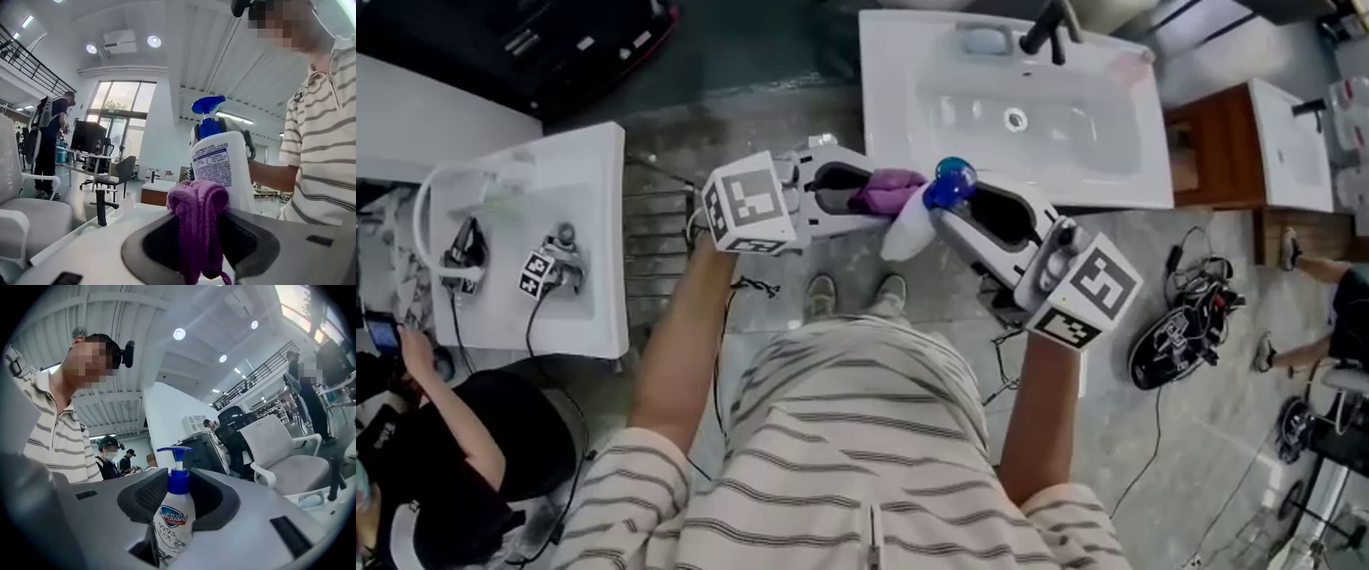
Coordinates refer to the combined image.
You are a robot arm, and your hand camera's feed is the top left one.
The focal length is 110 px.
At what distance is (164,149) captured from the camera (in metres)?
4.296

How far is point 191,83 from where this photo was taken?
236.5 cm

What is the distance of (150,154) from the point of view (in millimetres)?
4249

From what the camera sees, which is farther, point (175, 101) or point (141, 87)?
point (141, 87)

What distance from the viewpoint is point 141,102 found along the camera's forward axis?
475.2 centimetres

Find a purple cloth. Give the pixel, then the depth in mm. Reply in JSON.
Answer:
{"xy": [197, 218], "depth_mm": 66}

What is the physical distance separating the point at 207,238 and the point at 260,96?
9.978 ft

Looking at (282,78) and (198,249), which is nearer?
(198,249)

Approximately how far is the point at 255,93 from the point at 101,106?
19.432ft

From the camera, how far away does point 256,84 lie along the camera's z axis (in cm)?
179.7

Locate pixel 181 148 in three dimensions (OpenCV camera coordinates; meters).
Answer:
(0.153, 0.225, 4.327)

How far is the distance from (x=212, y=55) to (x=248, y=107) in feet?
5.980

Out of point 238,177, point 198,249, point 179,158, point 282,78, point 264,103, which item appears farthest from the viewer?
point 179,158

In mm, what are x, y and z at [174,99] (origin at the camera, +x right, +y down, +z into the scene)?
(-117, -1110, 2763)

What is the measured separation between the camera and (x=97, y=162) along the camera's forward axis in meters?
1.385

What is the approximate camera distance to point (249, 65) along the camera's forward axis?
4.807 ft

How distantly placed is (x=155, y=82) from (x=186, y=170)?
4.195 meters

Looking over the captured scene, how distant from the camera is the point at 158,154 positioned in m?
4.259
